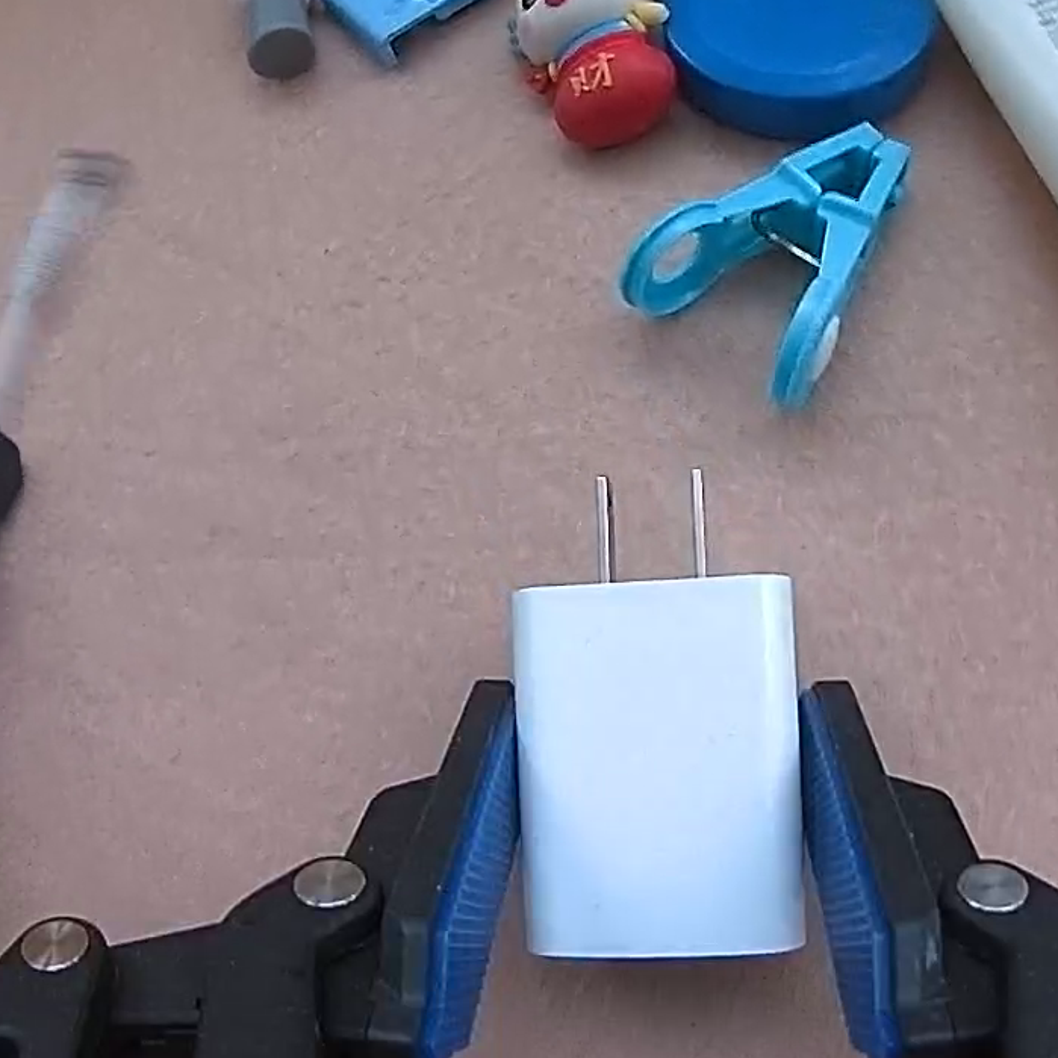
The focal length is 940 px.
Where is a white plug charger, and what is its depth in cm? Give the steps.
Location: (657, 690)
Endpoints: (517, 721), (796, 710)
Size in pixels = sqrt((796 - 517)**2 + (721 - 710)**2) = 279 px
Physical size ~ 3.4 cm
Distance = focal length * physical size / size in pixels = 940 * 3.4 / 279 = 11.5 cm
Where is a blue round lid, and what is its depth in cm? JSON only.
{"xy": [801, 35], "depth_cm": 16.1}
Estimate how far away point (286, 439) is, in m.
0.16
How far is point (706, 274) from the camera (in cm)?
15.5
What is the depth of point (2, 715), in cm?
15.2
